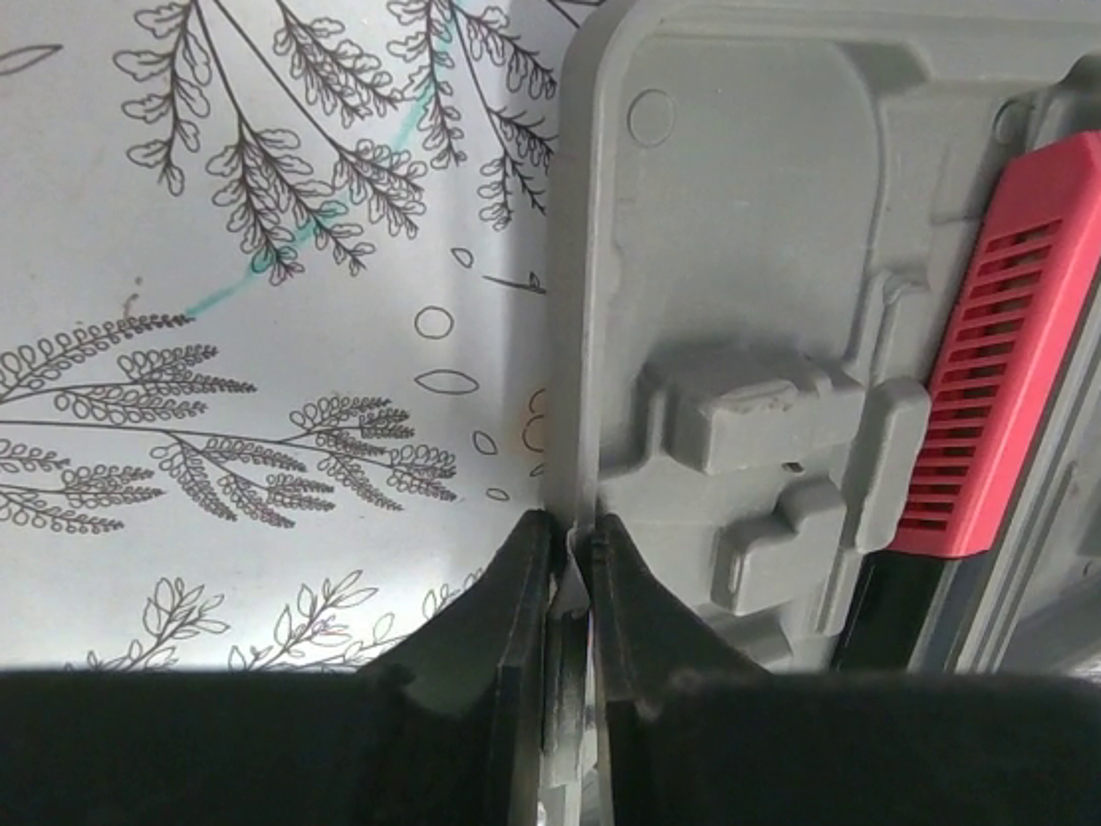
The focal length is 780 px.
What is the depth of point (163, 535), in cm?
12.2
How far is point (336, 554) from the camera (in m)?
0.138
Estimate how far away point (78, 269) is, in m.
0.100
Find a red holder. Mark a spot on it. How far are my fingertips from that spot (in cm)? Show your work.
Where the fingertips would meet: pixel (568, 529), depth ~ 14.9 cm
Red holder: pixel (1052, 209), depth ~ 14.6 cm
Forward = object depth - fingertip depth = 14.6 - 14.9 = -0.3 cm
Right of the fingertips ~ 9.3 cm
Down from the fingertips ~ -6.1 cm
Distance = sqrt(forward**2 + right**2 + down**2) = sqrt((-0.3)**2 + 9.3**2 + (-6.1)**2) = 11.1 cm
